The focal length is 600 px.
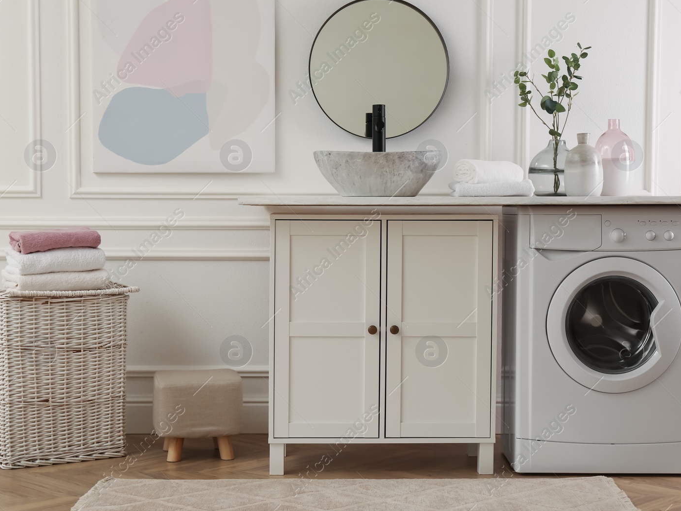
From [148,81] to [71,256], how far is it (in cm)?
78

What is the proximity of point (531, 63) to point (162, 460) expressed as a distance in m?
2.07

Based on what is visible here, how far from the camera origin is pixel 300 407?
1.93 meters

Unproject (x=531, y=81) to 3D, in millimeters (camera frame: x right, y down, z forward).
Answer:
(765, -698, 2401)

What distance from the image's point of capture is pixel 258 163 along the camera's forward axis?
2388 millimetres

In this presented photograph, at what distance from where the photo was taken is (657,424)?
1946 mm

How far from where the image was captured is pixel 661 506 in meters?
1.74

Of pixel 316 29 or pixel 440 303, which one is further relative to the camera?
pixel 316 29

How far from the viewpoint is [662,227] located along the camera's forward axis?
1.93m

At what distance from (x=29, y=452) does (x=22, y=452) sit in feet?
0.07

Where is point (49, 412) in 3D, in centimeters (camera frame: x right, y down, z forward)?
(-99, 53, 202)

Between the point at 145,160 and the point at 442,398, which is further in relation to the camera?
the point at 145,160

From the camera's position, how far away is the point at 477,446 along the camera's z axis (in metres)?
2.16

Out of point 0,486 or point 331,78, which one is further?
point 331,78

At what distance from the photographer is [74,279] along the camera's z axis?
2012mm

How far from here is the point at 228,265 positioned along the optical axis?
7.96ft

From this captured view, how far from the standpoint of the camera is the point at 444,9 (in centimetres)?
242

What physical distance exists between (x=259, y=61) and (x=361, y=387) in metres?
1.33

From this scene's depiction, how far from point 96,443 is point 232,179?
1096mm

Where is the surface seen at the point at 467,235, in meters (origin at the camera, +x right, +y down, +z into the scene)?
(0.41, -0.06, 1.94)

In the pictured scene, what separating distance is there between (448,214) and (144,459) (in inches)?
53.4
